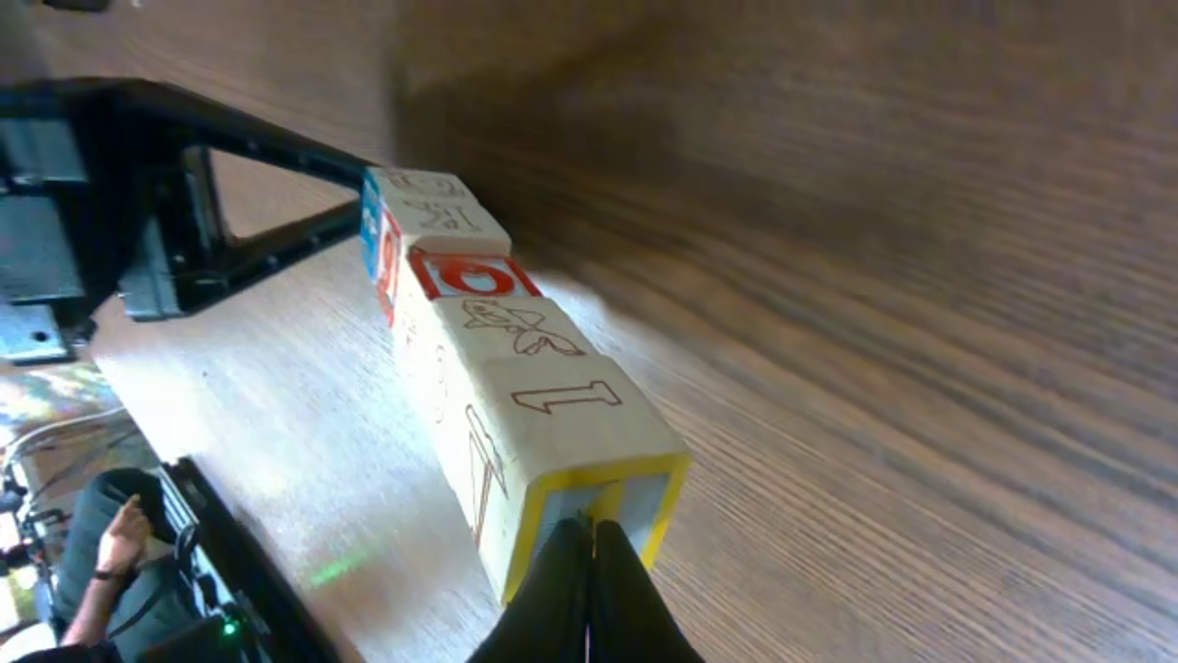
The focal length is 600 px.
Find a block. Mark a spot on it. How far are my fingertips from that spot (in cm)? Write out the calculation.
Where the fingertips would meet: at (582, 549), depth ≈ 9.5 cm
Block: at (558, 444), depth ≈ 9.3 cm
Ahead = object depth − fingertip depth = 9.3 − 9.5 = -0.2 cm
Right of the fingertips ≈ -0.4 cm
Down from the fingertips ≈ -1.7 cm
Distance = √(ahead² + right² + down²) = √((-0.2)² + (-0.4)² + (-1.7)²) = 1.8 cm
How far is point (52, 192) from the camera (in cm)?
14.6
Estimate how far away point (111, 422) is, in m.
1.960
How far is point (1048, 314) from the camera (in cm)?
10.8
